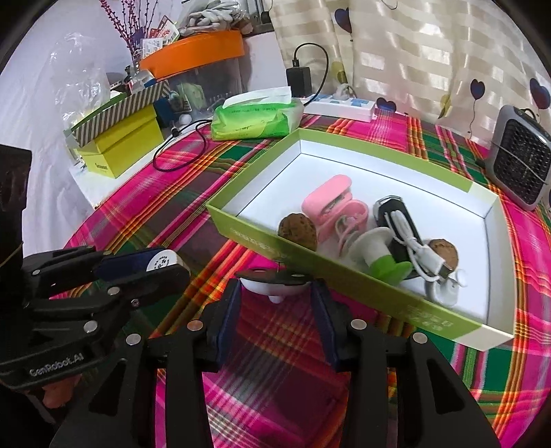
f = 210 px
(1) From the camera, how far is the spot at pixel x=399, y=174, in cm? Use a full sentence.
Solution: From the viewpoint of this photo, the spot at pixel x=399, y=174 is 18.7 cm away.
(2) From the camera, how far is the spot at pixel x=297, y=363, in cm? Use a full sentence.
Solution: From the viewpoint of this photo, the spot at pixel x=297, y=363 is 10.6 cm away.
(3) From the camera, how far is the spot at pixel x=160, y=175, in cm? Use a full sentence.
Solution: From the viewpoint of this photo, the spot at pixel x=160, y=175 is 27.8 cm away.
